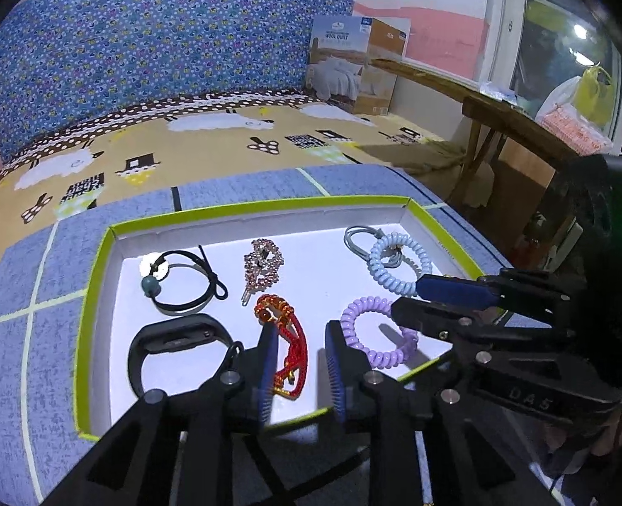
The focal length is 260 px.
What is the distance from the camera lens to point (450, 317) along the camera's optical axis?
4.51 inches

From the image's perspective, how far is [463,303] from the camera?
5.65 inches

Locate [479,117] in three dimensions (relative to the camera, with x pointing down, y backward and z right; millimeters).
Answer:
(-284, -391, 352)

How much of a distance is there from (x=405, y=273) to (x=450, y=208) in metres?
0.189

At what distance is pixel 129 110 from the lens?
0.769m

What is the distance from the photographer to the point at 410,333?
158 millimetres

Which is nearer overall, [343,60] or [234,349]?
[234,349]

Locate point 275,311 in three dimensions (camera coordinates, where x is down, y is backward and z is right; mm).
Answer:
(35, -149, -21)

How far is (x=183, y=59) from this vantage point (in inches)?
31.34

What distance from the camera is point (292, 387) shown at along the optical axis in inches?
4.93

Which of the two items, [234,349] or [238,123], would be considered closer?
[234,349]

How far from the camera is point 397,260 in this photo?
0.694 feet

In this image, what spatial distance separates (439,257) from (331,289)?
0.117 m

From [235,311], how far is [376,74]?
4.164 ft

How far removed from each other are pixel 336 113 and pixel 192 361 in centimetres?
113.0

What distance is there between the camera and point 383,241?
0.676ft

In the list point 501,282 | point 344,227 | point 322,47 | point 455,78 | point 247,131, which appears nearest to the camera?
point 501,282

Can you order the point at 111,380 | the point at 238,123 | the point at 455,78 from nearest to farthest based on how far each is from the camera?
1. the point at 111,380
2. the point at 238,123
3. the point at 455,78

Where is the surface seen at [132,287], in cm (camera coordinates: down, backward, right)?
(2.4, -15.1, -12.9)

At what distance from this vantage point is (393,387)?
0.071 m

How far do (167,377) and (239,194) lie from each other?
19.0 cm

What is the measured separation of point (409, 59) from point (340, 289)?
1.455 m

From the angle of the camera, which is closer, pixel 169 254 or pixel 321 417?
pixel 321 417
